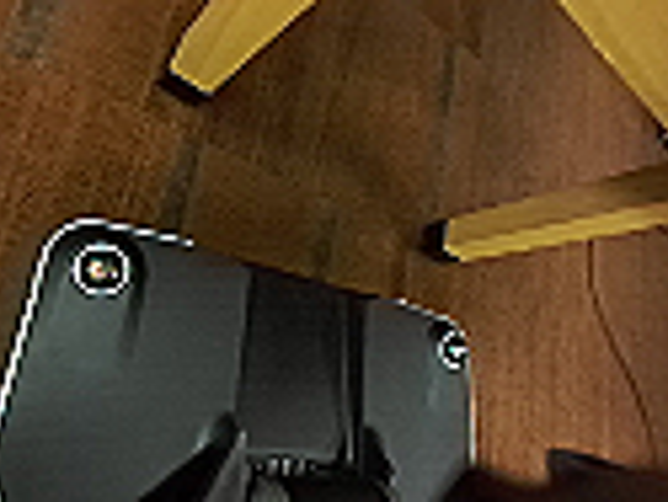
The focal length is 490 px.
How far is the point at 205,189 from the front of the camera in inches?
34.34

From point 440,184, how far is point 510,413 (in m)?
0.65

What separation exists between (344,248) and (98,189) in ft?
1.66

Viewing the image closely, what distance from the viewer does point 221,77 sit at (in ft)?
2.55

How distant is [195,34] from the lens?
2.410ft

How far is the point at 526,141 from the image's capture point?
5.143 feet

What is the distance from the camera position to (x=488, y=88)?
1.49m

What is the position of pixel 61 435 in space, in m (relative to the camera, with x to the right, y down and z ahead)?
(-0.256, 0.174, 0.446)

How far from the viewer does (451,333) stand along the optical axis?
77.9cm

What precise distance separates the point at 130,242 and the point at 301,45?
28.54 inches

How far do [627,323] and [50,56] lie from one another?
1934 mm

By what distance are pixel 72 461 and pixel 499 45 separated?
160.4 centimetres

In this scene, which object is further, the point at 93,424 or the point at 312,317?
the point at 312,317

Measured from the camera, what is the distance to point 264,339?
612 millimetres

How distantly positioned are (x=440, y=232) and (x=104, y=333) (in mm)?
874

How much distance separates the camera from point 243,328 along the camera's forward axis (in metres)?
0.57

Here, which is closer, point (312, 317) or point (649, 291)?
point (312, 317)

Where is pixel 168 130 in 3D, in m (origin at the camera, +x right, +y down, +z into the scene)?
(-0.292, -0.212, 0.843)

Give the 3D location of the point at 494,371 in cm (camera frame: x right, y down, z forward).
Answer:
(42.7, 32.2, 131.6)

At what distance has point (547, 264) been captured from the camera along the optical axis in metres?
1.54

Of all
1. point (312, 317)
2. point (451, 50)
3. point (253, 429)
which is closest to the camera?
point (253, 429)

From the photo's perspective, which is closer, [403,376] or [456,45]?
[403,376]

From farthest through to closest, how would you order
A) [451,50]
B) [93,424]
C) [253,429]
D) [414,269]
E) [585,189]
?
[451,50] → [414,269] → [585,189] → [253,429] → [93,424]
